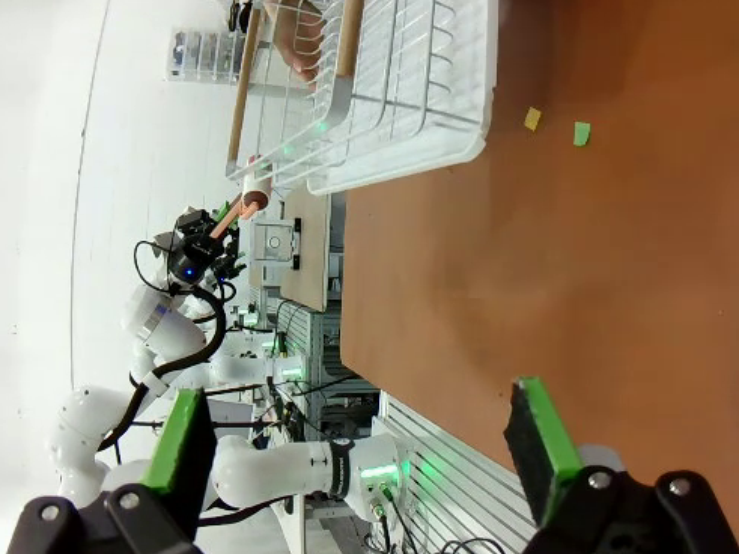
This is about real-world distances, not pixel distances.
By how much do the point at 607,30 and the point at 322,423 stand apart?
2162 millimetres

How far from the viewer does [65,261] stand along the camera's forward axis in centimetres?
327.6

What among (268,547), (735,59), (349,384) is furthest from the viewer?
(268,547)

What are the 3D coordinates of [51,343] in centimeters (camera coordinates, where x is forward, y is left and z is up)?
(322.1, 213.2, -46.3)

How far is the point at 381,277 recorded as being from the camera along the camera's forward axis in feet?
3.70

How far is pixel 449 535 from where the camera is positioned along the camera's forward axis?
87.1 cm

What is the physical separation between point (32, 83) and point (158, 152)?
1110mm

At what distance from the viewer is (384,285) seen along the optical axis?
3.647 feet

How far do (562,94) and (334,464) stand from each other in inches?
32.65

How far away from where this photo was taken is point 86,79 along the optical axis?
10.921 ft

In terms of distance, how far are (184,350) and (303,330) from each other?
1504 mm

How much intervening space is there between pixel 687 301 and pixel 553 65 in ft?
1.05

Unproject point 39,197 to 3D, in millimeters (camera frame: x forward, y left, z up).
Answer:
(3208, 2239, 522)

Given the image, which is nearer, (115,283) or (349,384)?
(349,384)

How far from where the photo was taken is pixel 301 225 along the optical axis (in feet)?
8.12

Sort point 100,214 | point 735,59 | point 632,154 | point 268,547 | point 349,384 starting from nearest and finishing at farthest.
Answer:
point 735,59 → point 632,154 → point 349,384 → point 268,547 → point 100,214

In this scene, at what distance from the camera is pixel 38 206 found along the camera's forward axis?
3.20 meters

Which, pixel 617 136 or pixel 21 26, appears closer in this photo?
pixel 617 136

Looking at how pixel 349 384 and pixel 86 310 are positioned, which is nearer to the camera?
pixel 349 384

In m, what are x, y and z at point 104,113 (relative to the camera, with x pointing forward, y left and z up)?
(3.383, 1.854, 1.130)

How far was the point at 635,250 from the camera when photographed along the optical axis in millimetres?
438

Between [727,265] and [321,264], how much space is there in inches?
74.92

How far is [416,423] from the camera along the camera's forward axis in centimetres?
105.1
